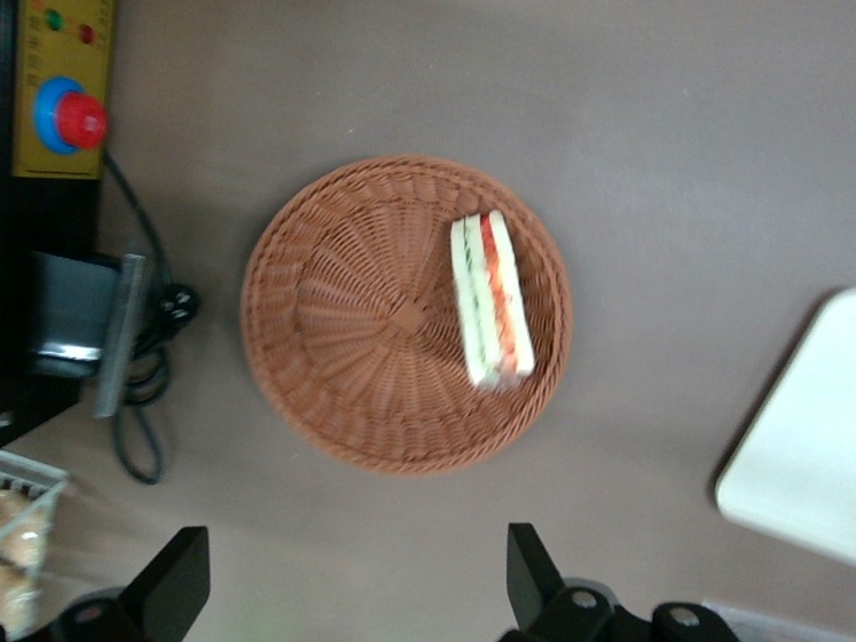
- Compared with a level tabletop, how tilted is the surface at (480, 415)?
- about 56 deg
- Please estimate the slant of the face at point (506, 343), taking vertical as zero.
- about 54 deg
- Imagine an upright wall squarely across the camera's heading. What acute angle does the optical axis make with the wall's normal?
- about 76 deg
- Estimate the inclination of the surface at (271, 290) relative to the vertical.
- about 43 deg
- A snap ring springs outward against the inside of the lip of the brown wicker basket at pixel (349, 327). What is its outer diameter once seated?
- about 0.272 m
